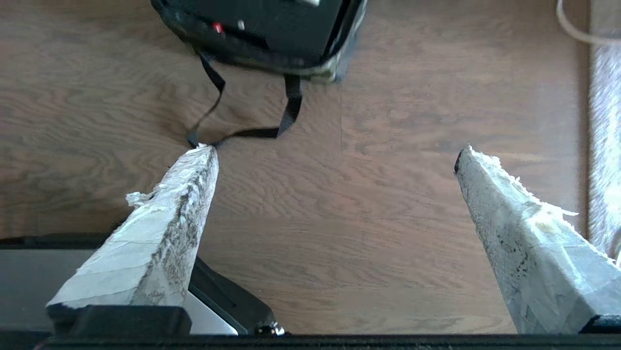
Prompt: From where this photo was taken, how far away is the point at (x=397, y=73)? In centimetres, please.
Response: approx. 59.6 cm

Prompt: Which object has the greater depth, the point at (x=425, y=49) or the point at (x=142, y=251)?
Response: the point at (x=425, y=49)

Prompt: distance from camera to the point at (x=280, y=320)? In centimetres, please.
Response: approx. 61.5 cm

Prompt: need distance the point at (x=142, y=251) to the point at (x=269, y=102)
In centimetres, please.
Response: approx. 56.1 cm

